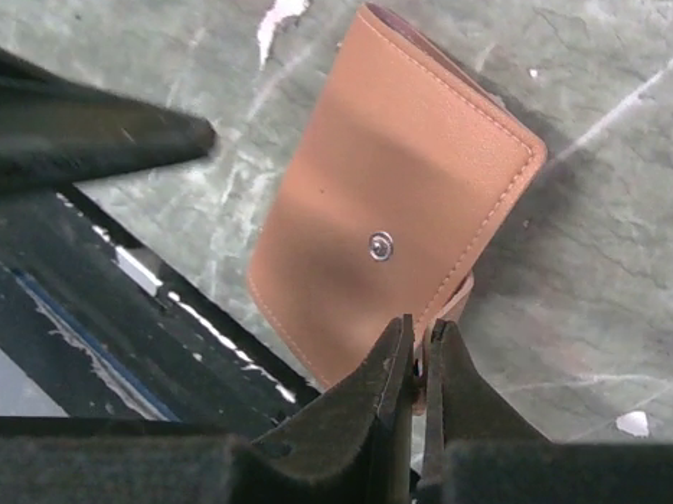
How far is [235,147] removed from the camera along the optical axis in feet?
0.81

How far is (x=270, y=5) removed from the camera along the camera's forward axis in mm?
222

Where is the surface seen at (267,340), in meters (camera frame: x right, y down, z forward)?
(-0.027, 0.036, 0.265)

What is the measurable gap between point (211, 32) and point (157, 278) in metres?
0.11

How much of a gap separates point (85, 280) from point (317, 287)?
16.7 cm

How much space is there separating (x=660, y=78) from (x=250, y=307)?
179mm

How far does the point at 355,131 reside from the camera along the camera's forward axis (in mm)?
187

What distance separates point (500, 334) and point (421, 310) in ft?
0.11

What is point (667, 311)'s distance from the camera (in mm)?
163

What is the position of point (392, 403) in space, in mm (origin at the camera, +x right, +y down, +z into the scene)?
(8, 22, 92)

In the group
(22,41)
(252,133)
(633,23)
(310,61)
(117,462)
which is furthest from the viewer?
(22,41)

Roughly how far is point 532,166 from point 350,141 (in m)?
0.06

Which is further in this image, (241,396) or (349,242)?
(241,396)

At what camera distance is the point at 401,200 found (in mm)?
180

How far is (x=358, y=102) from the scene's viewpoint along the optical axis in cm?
18.5

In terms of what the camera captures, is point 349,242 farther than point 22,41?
No

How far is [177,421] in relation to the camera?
312 mm

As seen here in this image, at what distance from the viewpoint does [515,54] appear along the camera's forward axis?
0.568 feet

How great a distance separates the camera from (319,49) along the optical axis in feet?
0.70

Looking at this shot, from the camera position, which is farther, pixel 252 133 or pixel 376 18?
pixel 252 133

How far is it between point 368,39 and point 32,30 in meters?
0.20

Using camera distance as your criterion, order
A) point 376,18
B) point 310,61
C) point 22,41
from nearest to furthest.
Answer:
point 376,18 → point 310,61 → point 22,41

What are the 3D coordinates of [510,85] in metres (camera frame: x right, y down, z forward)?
(0.050, -0.048, 0.176)
